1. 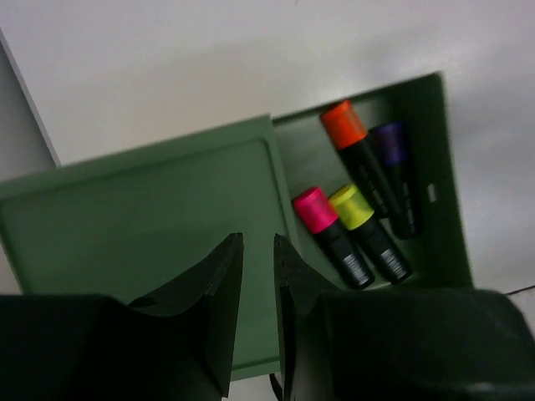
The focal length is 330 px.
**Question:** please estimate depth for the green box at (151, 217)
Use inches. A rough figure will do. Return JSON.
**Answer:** {"value_in": 9}

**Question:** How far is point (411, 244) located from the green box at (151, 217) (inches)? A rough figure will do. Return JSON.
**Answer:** {"value_in": 9}

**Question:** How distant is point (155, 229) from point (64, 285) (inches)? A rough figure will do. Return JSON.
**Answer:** {"value_in": 3}

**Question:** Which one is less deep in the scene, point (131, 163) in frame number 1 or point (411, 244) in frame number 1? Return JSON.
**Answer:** {"value": "point (131, 163) in frame number 1"}

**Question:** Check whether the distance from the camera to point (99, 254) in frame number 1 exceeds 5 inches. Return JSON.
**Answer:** {"value": true}

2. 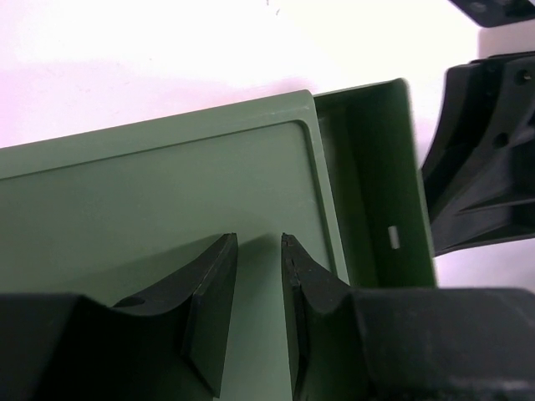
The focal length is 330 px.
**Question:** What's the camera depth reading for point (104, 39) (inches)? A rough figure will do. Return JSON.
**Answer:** {"value_in": 12}

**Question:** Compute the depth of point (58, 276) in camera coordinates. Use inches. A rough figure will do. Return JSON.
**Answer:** {"value_in": 5}

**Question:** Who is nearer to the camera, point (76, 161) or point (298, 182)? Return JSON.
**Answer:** {"value": "point (76, 161)"}

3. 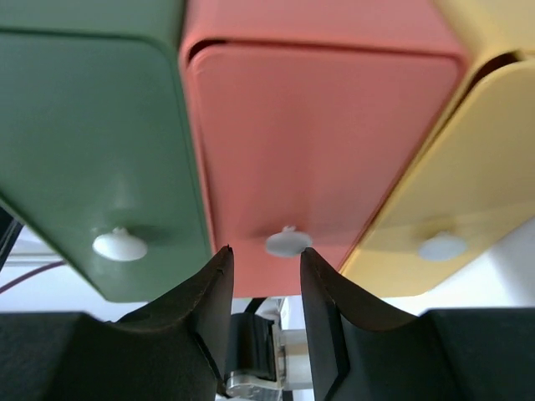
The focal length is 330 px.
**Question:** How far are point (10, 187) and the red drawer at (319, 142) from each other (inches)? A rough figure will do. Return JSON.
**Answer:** {"value_in": 4}

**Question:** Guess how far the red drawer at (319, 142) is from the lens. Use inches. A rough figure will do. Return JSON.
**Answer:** {"value_in": 4}

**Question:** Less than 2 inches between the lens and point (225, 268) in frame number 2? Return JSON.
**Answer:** {"value": false}

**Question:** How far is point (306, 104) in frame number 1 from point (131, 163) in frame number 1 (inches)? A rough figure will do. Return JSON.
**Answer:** {"value_in": 10}

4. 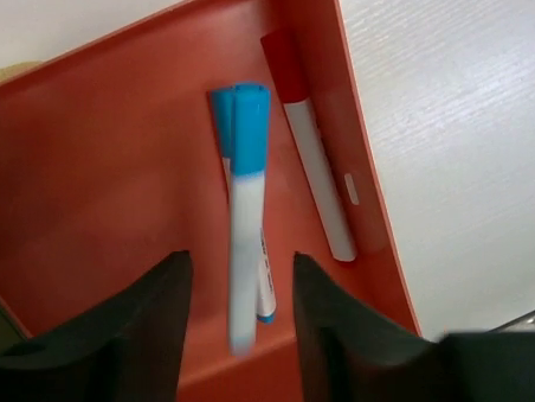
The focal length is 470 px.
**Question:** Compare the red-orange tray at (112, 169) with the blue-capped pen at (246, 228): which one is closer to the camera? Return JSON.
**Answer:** {"value": "blue-capped pen"}

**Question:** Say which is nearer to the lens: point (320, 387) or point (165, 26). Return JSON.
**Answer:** {"value": "point (320, 387)"}

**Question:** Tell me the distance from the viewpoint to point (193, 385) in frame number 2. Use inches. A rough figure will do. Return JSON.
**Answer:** {"value_in": 3}

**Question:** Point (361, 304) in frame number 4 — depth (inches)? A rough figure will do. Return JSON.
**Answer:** {"value_in": 4}

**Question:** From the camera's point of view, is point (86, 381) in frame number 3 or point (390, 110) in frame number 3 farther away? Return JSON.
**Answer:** {"value": "point (390, 110) in frame number 3"}

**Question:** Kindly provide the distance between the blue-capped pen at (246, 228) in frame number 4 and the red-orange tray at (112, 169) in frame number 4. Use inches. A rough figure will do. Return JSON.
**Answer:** {"value_in": 3}

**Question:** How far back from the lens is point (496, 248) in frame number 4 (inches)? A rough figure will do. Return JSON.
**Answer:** {"value_in": 13}

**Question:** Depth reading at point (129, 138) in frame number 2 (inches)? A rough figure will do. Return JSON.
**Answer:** {"value_in": 5}

